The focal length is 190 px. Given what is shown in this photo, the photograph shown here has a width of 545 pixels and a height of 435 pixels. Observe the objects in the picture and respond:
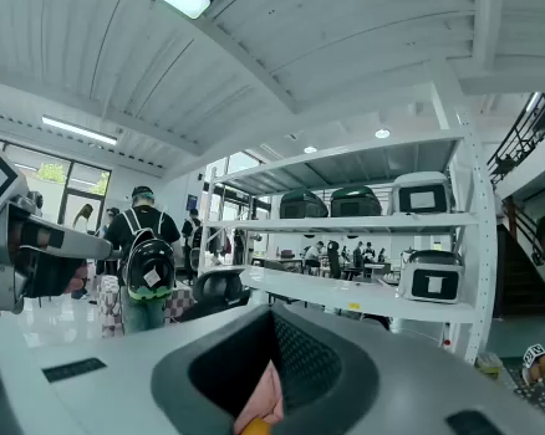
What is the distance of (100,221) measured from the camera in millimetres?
3608

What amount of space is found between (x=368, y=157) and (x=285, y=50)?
1.21 metres

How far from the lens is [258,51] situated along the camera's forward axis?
1339 mm

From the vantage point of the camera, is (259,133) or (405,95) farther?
(259,133)

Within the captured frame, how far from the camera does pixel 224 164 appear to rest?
5.57 m

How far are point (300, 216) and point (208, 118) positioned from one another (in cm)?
212.2

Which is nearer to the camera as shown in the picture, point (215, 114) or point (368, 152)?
point (368, 152)

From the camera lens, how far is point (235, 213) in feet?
21.66

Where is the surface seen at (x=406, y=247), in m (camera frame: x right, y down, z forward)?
(4.000, 0.925, 4.891)

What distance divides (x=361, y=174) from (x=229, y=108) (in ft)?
6.15

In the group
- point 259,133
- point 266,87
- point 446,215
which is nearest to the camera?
point 446,215

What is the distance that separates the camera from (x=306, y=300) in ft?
3.32

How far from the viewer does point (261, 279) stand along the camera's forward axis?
53.69 inches

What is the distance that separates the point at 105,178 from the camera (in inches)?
145.40

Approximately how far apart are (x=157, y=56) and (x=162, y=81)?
36.9 centimetres

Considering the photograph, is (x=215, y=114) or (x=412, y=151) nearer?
(x=412, y=151)

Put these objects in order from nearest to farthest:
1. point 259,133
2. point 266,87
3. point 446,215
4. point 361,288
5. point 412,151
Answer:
1. point 446,215
2. point 412,151
3. point 361,288
4. point 266,87
5. point 259,133

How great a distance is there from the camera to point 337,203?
1.20 metres

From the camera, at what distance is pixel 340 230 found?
1.48m

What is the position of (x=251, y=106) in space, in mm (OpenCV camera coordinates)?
(-262, -1406, 2157)

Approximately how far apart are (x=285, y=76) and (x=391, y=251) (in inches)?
218.60

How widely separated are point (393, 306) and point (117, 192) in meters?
5.49

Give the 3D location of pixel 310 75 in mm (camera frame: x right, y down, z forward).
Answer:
(369, -1395, 1555)
